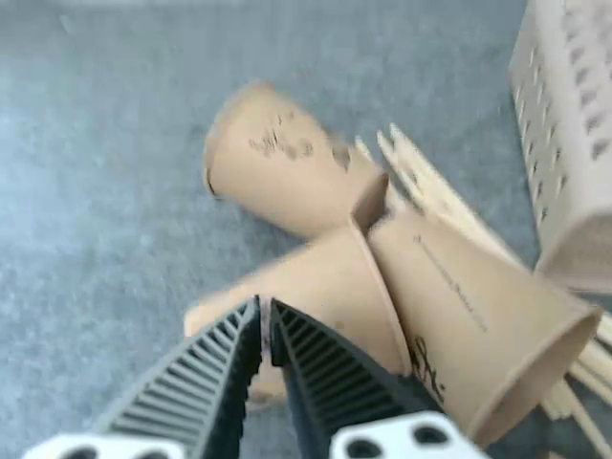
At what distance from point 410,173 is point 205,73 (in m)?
0.19

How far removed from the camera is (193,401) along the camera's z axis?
8.5cm

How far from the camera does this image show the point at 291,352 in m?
0.10

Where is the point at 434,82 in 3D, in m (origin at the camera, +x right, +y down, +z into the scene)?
(0.104, -0.111, 0.332)

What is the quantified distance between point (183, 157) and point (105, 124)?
6.8 cm

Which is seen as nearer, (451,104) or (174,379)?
(174,379)

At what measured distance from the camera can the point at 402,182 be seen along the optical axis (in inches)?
10.61

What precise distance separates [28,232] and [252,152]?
0.547ft

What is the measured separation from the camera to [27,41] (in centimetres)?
36.4

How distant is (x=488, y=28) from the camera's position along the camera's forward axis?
355 mm

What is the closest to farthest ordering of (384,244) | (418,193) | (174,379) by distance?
(174,379) < (384,244) < (418,193)

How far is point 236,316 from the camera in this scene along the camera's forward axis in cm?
11.5

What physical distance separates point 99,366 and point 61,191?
12.7 centimetres

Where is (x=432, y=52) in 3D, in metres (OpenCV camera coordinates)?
(0.107, -0.140, 0.348)

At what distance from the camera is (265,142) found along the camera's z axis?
21.6 centimetres

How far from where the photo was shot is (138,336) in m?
0.24

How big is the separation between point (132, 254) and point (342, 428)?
220 mm

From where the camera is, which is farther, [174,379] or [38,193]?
[38,193]

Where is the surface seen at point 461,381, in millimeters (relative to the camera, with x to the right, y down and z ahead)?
(52, 49, 139)

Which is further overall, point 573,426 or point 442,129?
point 442,129

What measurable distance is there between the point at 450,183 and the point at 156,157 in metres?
0.20

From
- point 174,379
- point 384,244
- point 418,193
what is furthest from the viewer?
point 418,193

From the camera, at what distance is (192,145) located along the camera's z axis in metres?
0.31
